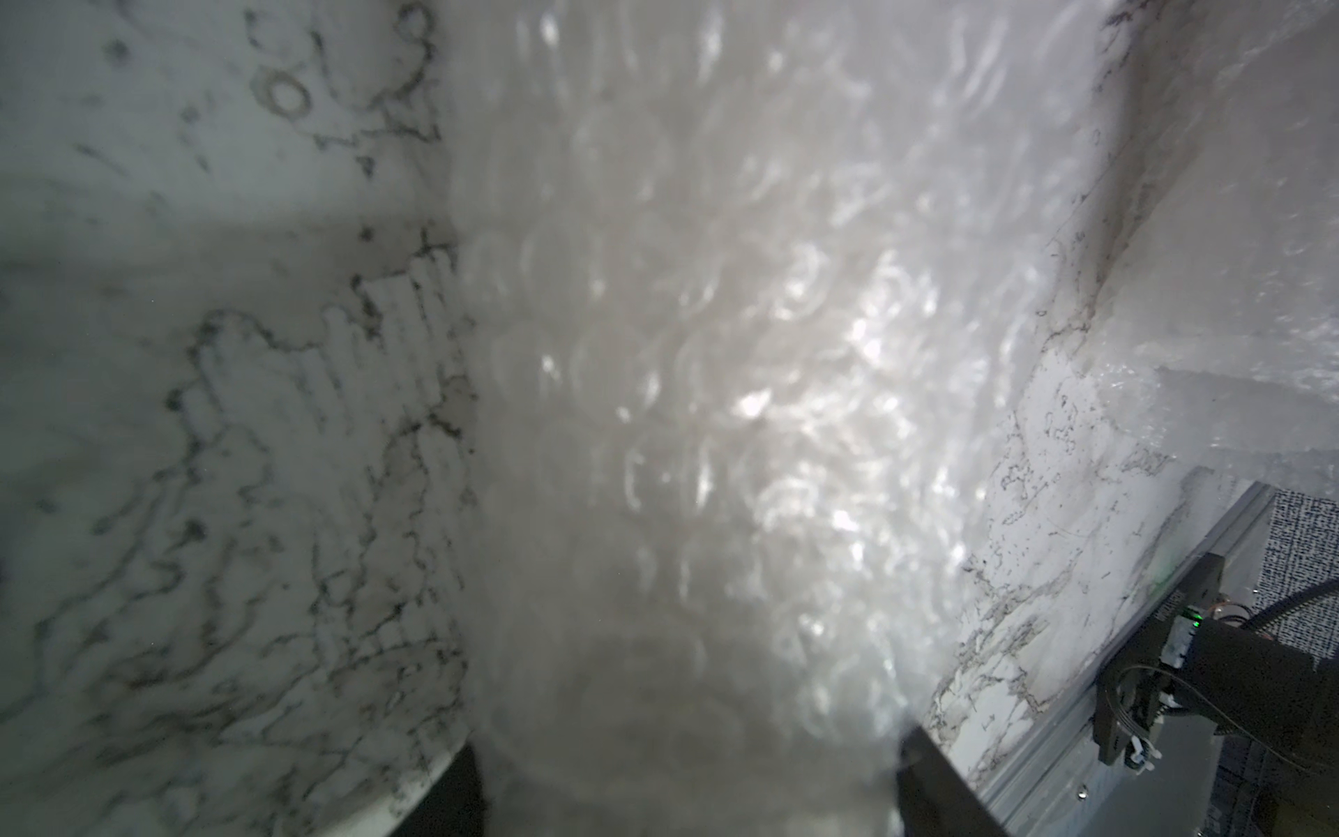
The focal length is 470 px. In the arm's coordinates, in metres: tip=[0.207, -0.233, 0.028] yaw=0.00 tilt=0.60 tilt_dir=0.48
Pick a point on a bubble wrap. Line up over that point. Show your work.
Bubble wrap: at (1215, 335)
Where the gripper would land: (639, 638)
Offset right in the image ~ 0.213 m
Offset up in the image ~ 0.063 m
Image right, in the arm's axes = (cos(yaw), sin(yaw)) = (cos(0.00), sin(0.00)) = (1.000, 0.000)
Image up, in the arm's axes = (-sin(yaw), cos(yaw)) = (0.000, 1.000)
Move = offset right * image right + offset up * image up = 0.213 * (1.000, 0.000) + 0.063 * (0.000, 1.000) = (0.213, 0.063) m
Goal = tip + move = (0.207, -0.233) + (0.213, 0.063) = (0.420, -0.170) m
Length of the move = sqrt(0.213**2 + 0.063**2) = 0.222 m
Lined up before moving (within 0.02 m)? 0.222 >= 0.02, so no
